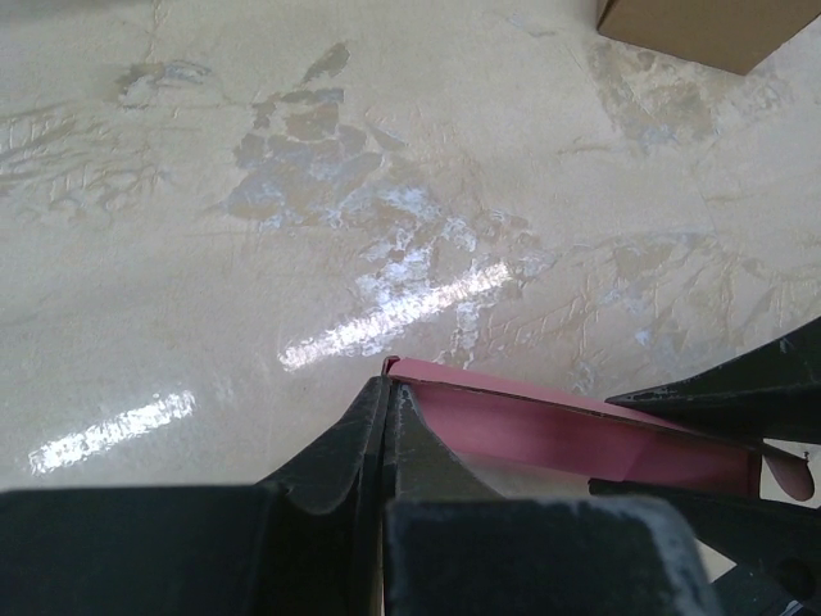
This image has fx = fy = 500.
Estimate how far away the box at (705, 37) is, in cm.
28.6
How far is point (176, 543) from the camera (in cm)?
3.1
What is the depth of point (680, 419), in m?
0.158
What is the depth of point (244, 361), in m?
0.228
